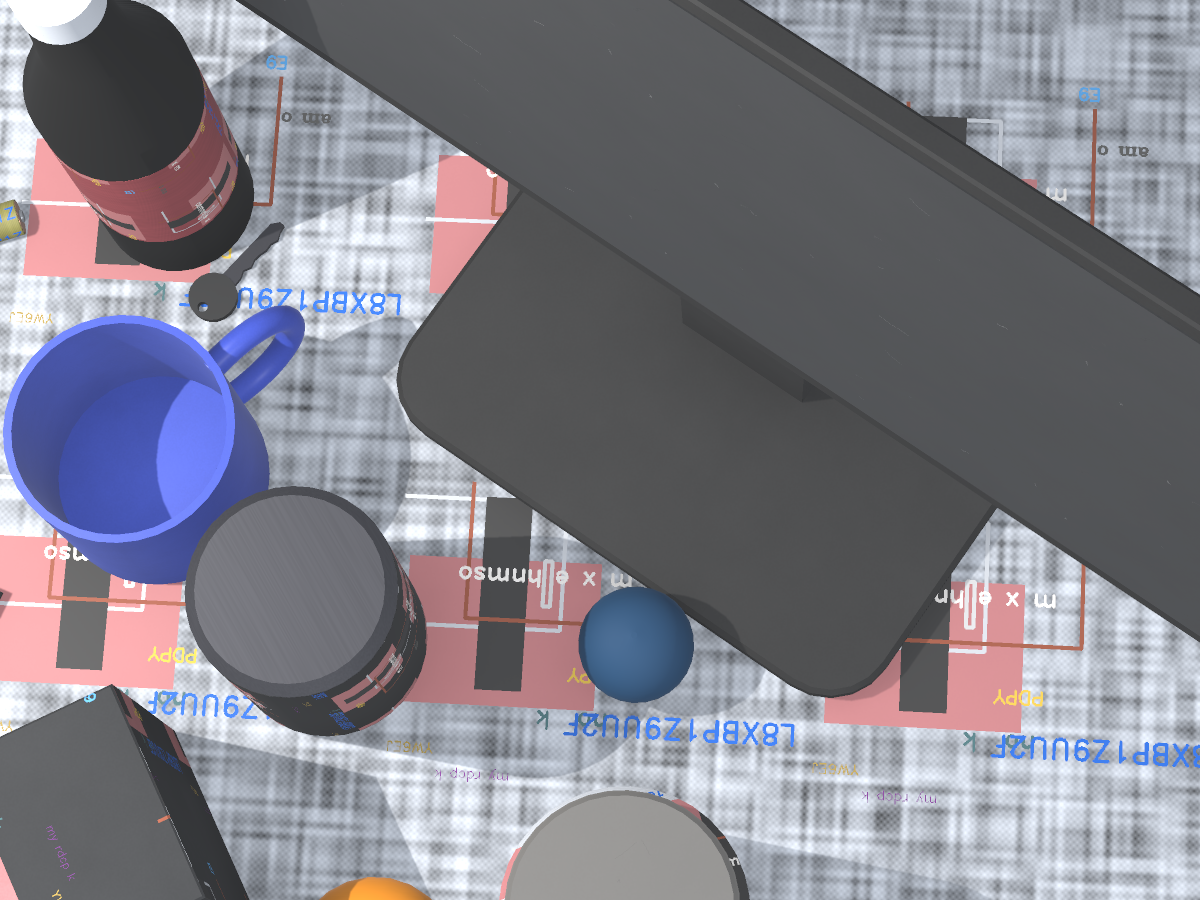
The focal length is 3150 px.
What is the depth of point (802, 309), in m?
1.022
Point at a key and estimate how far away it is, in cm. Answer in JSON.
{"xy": [226, 283], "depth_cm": 122.0}
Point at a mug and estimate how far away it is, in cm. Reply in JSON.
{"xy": [142, 435], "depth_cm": 120.8}
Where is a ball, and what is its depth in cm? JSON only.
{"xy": [636, 644], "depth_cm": 114.2}
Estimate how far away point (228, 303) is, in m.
1.218
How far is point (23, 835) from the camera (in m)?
1.057
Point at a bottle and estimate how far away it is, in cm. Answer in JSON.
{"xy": [136, 129], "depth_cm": 108.1}
